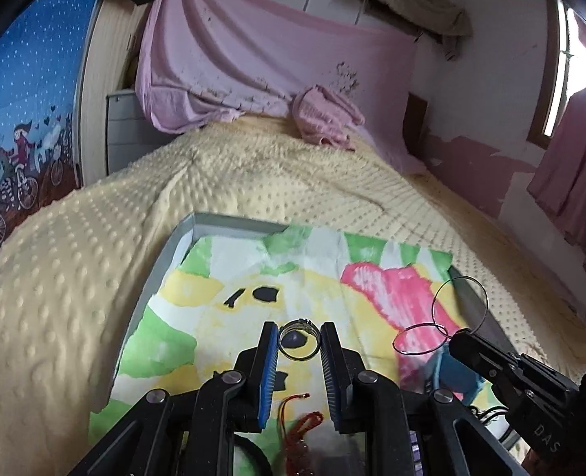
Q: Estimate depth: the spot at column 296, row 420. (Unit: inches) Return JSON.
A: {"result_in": 4.8}
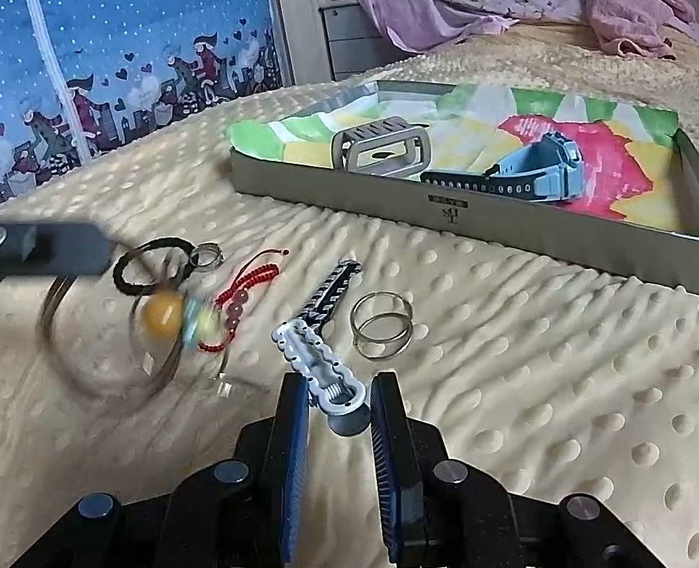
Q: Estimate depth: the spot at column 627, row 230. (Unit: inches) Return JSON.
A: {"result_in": 7.6}
